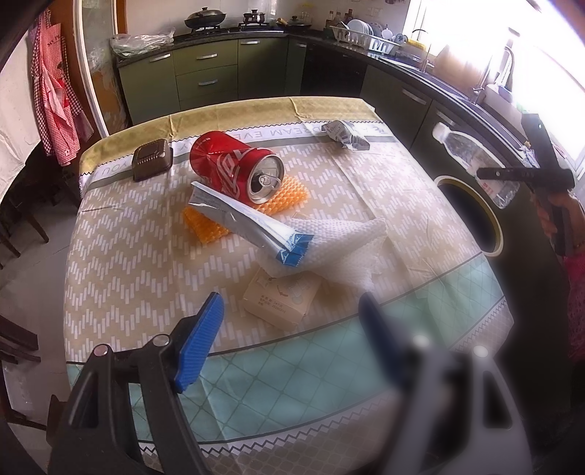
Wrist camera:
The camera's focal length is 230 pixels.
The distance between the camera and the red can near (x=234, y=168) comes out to 0.203 meters.
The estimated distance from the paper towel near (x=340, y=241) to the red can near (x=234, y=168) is 0.119 meters.
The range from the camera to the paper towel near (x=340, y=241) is 0.188 meters.
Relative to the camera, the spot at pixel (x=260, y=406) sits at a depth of 0.150 meters.
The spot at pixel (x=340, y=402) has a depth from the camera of 0.156 meters.
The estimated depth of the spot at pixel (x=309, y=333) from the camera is 0.192 meters.
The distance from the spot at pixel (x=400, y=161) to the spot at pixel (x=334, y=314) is 0.306 meters.
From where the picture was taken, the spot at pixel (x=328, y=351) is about 0.181 meters away.
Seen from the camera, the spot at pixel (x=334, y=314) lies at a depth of 0.203 meters.
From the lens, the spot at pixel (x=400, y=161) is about 0.357 meters away.
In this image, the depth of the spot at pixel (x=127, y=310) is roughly 0.179 meters.
